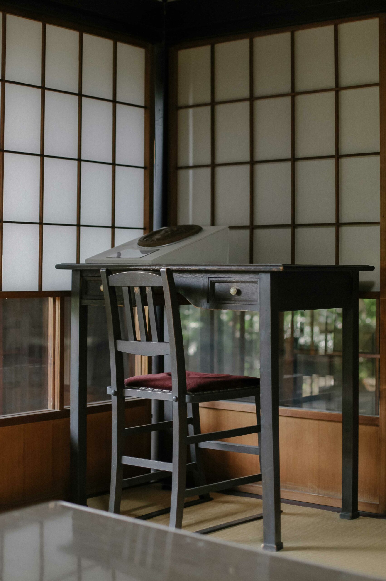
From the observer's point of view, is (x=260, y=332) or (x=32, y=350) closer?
(x=260, y=332)

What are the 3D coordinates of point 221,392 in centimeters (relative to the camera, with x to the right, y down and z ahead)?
(10, 37, 243)

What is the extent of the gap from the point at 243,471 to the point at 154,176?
1506 mm

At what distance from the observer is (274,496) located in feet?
7.45

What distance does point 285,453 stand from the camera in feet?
9.77

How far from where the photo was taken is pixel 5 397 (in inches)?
109

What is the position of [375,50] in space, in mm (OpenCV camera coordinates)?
(793, -1041, 2889)

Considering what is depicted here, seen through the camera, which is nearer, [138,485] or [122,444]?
[122,444]

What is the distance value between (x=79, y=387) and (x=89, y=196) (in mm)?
912

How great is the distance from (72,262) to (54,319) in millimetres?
278

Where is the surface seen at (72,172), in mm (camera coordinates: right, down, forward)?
(-553, -543, 3055)

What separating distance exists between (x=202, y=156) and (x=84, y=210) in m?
0.67

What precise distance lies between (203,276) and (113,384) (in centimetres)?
55

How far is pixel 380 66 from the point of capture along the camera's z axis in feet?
9.29

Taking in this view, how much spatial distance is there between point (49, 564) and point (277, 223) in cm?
251

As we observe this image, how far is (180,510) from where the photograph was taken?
7.63 feet

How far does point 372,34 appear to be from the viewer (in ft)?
9.48

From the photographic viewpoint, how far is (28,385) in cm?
287

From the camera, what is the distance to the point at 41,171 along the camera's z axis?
115 inches

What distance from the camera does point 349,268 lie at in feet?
8.64

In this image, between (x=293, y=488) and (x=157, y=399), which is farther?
(x=293, y=488)
